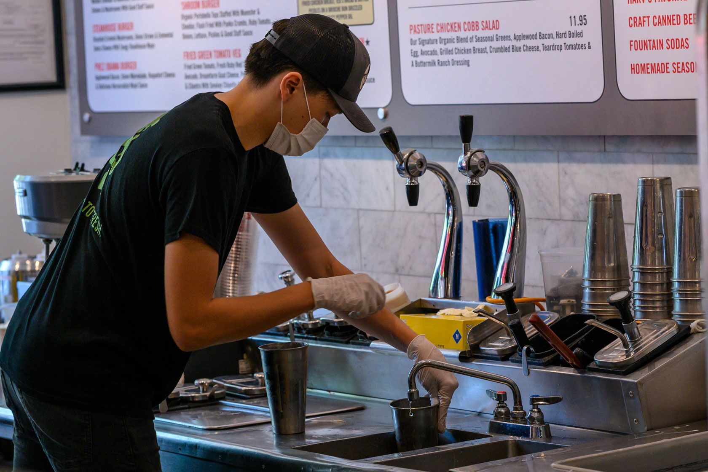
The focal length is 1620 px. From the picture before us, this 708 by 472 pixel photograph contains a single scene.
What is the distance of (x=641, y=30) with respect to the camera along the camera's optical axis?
3914mm

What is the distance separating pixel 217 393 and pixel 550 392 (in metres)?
1.03

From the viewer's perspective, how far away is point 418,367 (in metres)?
3.22

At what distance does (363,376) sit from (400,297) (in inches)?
12.6

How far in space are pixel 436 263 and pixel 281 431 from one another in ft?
3.39

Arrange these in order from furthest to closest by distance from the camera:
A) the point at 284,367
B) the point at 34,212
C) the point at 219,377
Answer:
the point at 34,212
the point at 219,377
the point at 284,367

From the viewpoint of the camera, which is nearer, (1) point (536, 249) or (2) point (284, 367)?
(2) point (284, 367)

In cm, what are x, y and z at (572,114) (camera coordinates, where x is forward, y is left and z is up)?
(420, -57, 31)

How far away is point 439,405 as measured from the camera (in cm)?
332

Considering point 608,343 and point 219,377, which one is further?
point 219,377

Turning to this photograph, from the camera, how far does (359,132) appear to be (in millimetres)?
5201

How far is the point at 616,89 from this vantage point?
403 cm

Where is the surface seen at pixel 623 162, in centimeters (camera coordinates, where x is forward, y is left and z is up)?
(413, -69, 19)

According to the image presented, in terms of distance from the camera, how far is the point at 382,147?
5.16 metres

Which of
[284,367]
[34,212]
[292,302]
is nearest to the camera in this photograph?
[292,302]

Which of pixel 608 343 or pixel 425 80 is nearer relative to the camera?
pixel 608 343

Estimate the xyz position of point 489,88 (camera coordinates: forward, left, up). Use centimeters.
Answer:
(450, -38, 41)

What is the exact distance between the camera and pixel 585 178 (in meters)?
4.29

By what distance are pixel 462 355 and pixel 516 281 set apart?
1.70ft

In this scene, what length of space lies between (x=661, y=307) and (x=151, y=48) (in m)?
3.21

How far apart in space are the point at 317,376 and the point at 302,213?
2.53ft

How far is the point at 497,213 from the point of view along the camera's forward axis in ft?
15.5

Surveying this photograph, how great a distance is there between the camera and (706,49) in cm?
126
